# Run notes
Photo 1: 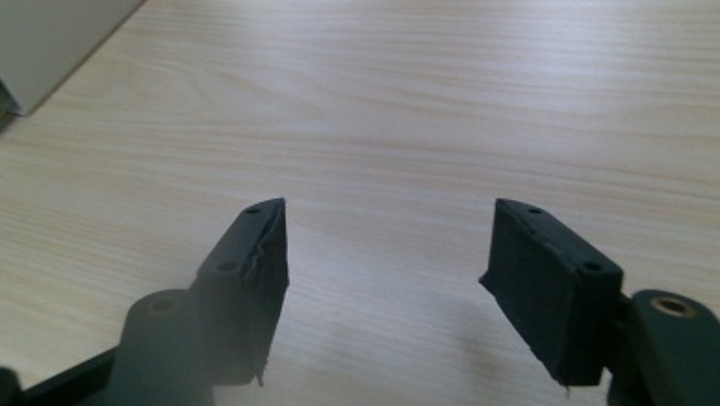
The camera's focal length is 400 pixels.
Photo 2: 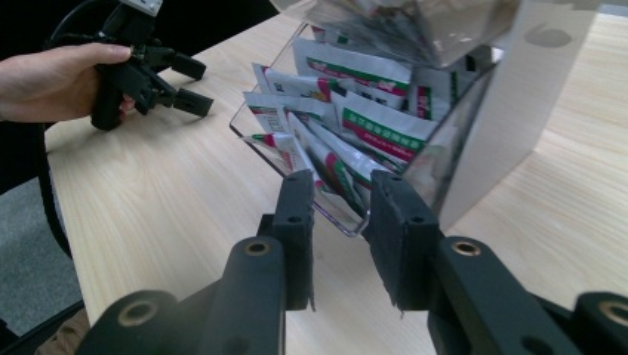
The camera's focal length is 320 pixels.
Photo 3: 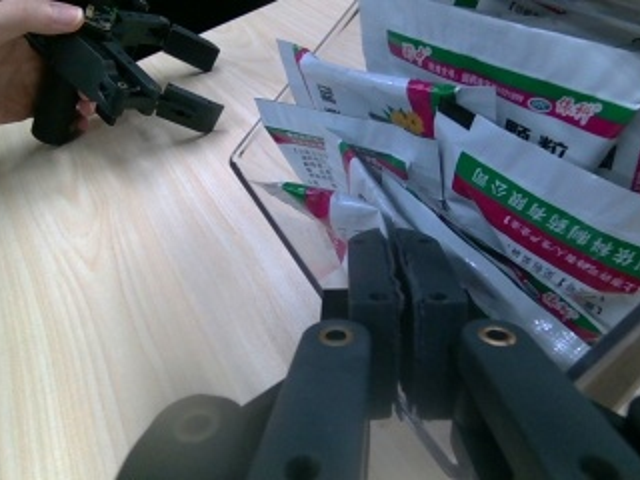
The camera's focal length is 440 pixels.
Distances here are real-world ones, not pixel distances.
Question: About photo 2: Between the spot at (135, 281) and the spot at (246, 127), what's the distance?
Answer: 14.5 cm.

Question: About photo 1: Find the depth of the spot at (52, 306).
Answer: 14.9 cm.

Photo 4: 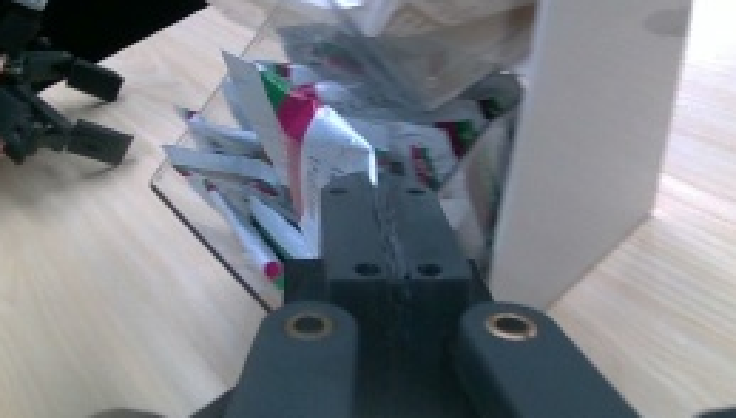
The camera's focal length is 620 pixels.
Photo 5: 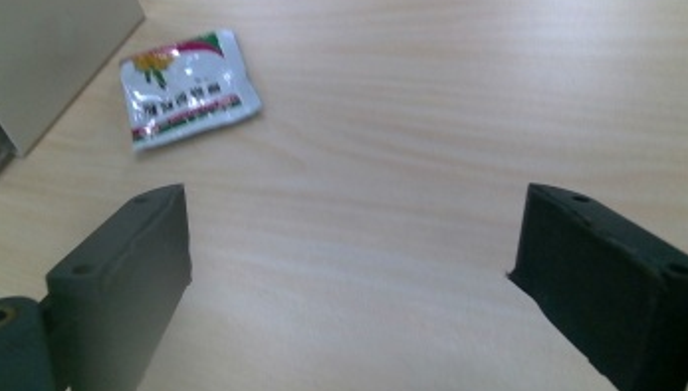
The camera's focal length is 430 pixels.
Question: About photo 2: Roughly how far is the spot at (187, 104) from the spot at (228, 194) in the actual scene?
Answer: 13.5 cm.

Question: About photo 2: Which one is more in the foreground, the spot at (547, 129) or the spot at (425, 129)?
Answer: The spot at (425, 129).

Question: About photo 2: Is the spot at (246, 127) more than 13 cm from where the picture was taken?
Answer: Yes.

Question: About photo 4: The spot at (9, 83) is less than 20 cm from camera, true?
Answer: No.

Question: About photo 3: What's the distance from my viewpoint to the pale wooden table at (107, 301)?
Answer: 23.7 cm.

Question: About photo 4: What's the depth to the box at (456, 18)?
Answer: 17.4 cm.

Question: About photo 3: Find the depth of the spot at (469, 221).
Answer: 9.4 cm.

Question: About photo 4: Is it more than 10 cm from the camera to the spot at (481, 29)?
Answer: Yes.

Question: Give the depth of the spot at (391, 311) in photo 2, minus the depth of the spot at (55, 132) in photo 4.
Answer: -18.6 cm.

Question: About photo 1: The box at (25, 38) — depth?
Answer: 19.9 cm.

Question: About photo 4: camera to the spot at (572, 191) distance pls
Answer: 24.6 cm.

